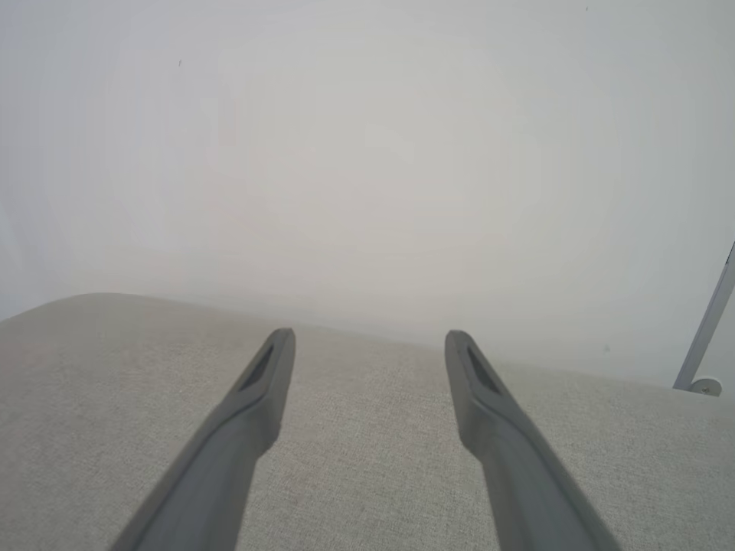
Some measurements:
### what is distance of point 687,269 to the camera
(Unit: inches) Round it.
19

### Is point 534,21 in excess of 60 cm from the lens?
nope

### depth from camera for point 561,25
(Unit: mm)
416

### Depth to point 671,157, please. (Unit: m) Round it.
0.43

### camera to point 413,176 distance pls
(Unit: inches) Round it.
21

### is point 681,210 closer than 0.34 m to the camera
nope

